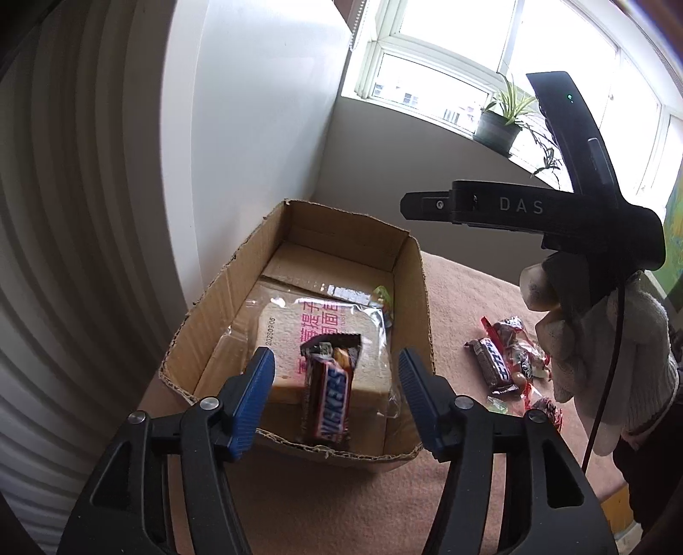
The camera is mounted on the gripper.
Let me know the depth of the pink table cover @ (461, 295). -> 34.3 centimeters
Tell me the distance between the point at (139, 331) and the wrapped bread slice @ (286, 345). -> 24.8 centimeters
For this image, determine the depth of the cardboard box @ (421, 308). -> 22.3 centimeters
If you measured straight from the cardboard box @ (421, 308) to the pink table cover @ (461, 295) with a ruler, what would you get? -> 15.7 centimeters
How far are the point at (342, 73) and the point at (479, 487) from each other? -> 80.3 centimeters
From this vantage point, how far off is the point at (139, 331)? -> 27.4 centimeters
